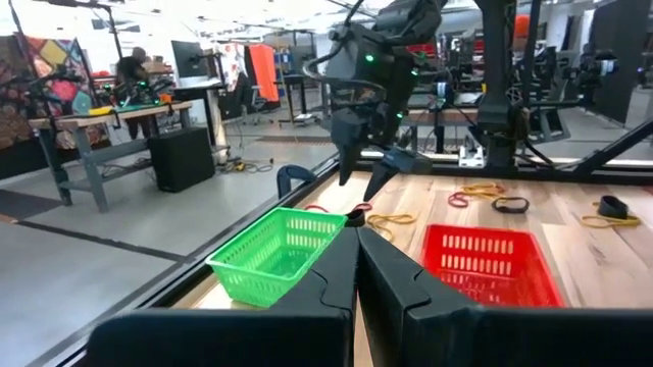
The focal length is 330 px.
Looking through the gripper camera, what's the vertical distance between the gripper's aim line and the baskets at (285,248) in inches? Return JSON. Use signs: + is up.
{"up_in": -7.4}
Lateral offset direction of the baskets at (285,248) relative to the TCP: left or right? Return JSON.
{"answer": "left"}
